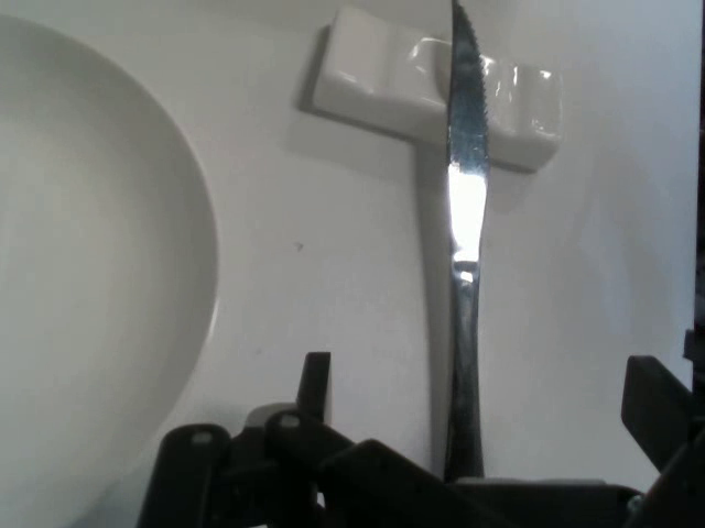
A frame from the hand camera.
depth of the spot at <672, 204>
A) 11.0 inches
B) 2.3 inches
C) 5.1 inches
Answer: A
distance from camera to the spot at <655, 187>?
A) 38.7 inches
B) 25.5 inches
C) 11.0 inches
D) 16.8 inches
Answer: C
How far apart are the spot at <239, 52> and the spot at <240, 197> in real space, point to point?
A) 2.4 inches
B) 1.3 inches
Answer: A
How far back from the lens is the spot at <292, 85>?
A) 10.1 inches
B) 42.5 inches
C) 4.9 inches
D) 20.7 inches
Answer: A
